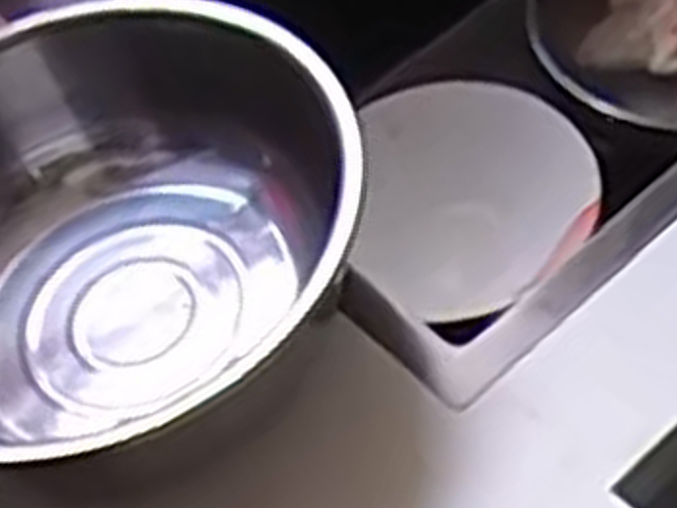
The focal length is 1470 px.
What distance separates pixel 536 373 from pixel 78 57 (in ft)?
0.968

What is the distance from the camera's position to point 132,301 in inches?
30.16

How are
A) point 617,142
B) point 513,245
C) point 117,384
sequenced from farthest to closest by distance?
1. point 617,142
2. point 513,245
3. point 117,384

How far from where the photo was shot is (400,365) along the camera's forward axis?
70.8 cm

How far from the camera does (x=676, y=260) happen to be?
28.48 inches

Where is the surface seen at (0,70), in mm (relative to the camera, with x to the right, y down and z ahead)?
(-174, -95, 770)

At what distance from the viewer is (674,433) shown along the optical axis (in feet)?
2.205

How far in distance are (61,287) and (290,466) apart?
0.540 feet

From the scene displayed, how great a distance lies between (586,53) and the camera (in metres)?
1.067

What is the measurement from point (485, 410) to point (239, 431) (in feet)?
0.379

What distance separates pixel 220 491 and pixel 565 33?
53.5 centimetres

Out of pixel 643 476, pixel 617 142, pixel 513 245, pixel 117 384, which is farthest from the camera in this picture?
pixel 617 142

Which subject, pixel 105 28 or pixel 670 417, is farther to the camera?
pixel 105 28

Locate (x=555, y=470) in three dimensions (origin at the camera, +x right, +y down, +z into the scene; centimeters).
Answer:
(9.8, 9.8, 66.5)

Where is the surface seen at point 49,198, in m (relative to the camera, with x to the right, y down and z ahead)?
(-0.155, -0.030, 0.803)

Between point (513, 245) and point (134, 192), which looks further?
point (513, 245)

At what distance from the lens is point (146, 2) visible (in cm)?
77.4

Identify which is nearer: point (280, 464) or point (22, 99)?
point (280, 464)

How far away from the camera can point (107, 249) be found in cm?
79.5

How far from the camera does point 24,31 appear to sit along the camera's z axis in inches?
30.45

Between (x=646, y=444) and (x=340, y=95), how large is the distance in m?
0.214

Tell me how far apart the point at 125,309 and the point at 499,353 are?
0.194 meters

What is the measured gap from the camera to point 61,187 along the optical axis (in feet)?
2.641
